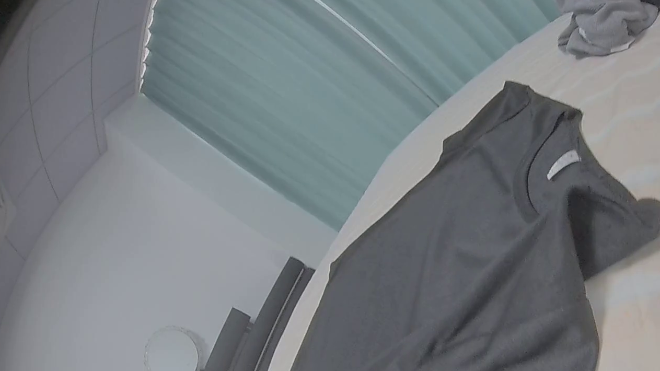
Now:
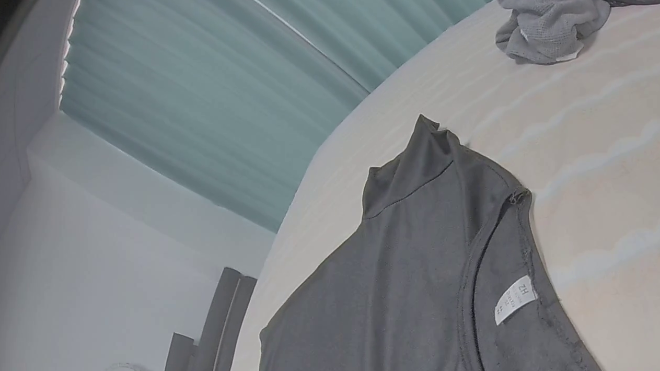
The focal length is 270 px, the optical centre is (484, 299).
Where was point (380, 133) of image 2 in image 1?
[451, 128]
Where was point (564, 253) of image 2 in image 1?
[616, 169]
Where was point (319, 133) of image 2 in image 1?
[391, 141]
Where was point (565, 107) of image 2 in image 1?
[617, 80]
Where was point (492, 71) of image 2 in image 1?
[555, 67]
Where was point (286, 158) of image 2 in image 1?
[358, 162]
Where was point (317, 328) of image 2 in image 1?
[376, 276]
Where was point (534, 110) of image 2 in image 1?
[591, 86]
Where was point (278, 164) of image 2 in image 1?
[350, 168]
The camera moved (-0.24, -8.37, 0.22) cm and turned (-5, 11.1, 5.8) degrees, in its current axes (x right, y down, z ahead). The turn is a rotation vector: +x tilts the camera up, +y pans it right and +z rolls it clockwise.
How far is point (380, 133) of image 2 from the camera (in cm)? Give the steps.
Match in image 1: (451, 128)
Lens distortion: too large to triangulate
Depth ≈ 52.5 cm
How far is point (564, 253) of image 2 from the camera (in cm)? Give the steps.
Match in image 1: (616, 169)
Lens distortion: too large to triangulate
Depth ≈ 17.1 cm
